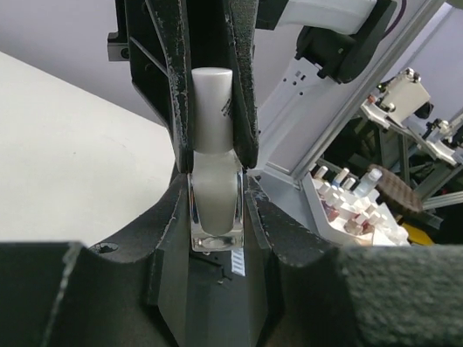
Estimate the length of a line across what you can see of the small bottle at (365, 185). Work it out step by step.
Physical size ≈ 9.4 cm
Edges: (358, 197), (377, 168)
Size in the image = √((377 − 358)² + (197 − 168)²) = 35 px
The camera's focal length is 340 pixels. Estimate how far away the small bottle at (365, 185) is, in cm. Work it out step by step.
Depth = focal length × physical size ÷ size in the image = 340 × 9.4 ÷ 35 = 91.3 cm
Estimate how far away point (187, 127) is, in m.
0.119
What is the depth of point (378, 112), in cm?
200.2
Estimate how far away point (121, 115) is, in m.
0.780
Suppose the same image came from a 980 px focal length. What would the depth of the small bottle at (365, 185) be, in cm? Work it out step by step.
Depth = focal length × physical size ÷ size in the image = 980 × 9.4 ÷ 35 = 263.2 cm
